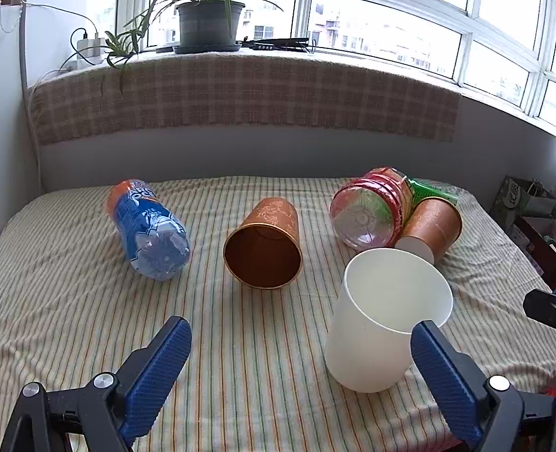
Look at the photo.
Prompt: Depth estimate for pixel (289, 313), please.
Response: Approx. 25.4cm.

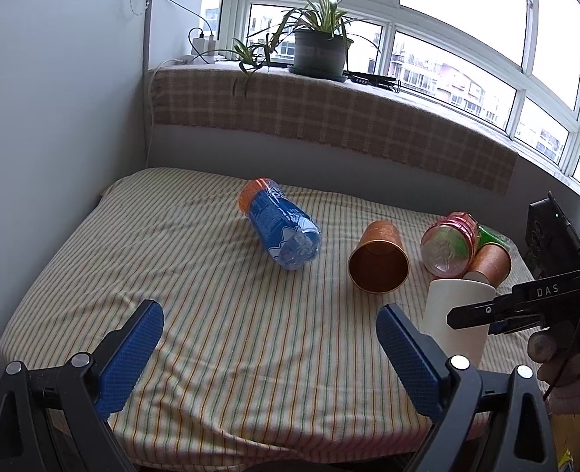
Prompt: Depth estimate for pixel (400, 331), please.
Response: Approx. 8.9cm.

